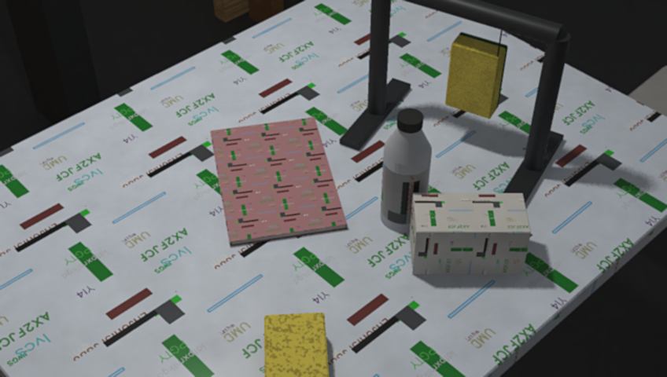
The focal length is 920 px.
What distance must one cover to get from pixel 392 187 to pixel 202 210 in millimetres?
250

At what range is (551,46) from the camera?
3.518 ft

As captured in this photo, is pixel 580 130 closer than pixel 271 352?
No

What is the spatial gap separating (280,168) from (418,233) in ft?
0.822

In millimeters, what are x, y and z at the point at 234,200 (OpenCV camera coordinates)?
(-126, 15, 1166)

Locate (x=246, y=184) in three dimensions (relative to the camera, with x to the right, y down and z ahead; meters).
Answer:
(-0.112, -0.006, 1.188)

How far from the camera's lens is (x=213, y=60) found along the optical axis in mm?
1401

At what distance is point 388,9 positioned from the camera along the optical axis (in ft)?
3.841

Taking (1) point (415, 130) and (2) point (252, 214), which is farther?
(2) point (252, 214)

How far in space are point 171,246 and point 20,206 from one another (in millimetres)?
211

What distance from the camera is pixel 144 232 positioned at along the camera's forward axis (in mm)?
1138

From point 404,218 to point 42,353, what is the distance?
44.5 centimetres

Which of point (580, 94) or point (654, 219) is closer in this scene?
point (654, 219)

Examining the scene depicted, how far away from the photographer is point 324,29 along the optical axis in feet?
4.796

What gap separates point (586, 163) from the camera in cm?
123.1

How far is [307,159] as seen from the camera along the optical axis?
1.224 metres

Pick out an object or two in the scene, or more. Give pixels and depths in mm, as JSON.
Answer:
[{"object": "book", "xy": [275, 181], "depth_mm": 1191}, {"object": "bottle", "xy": [404, 170], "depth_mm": 1066}, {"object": "box", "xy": [469, 233], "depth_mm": 1039}, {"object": "sponge", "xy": [475, 75], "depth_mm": 1167}]

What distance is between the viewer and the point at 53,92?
255.4 cm
